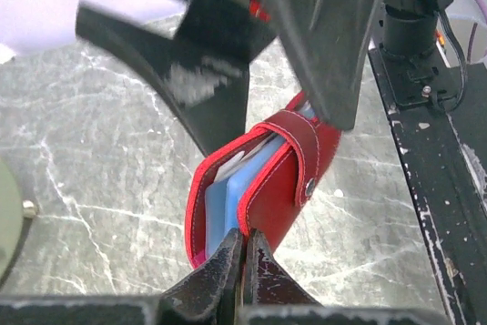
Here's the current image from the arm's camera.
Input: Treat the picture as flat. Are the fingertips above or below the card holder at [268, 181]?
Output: Below.
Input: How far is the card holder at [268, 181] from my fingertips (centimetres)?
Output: About 2.5cm.
